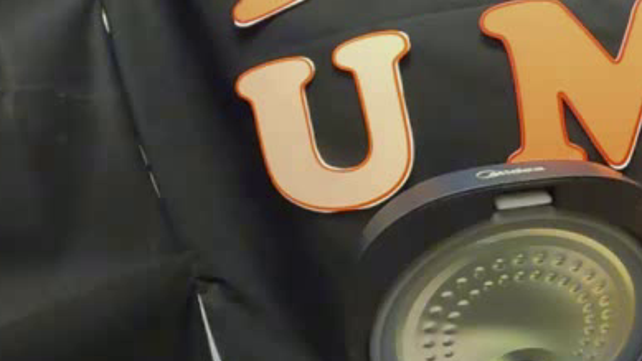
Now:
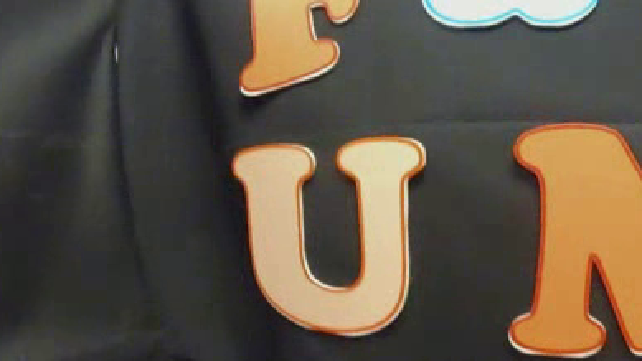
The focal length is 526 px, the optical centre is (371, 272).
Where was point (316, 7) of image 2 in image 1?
out of view
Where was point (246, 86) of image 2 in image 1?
[240, 19]
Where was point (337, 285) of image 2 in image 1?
[349, 165]
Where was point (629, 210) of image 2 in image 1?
[581, 54]
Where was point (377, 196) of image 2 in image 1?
[373, 81]
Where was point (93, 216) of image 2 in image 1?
[111, 154]
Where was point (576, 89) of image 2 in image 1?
out of view
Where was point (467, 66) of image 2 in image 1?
out of view
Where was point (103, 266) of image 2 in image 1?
[127, 197]
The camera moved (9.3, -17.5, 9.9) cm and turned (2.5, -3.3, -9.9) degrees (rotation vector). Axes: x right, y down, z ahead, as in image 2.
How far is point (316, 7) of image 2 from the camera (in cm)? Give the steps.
In image 1: out of view, so can't triangulate
Depth by eye ≈ 68.8 cm
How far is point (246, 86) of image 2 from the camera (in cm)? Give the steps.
In image 1: (240, 19)
Lens distortion: too large to triangulate
Depth by eye ≈ 75.3 cm
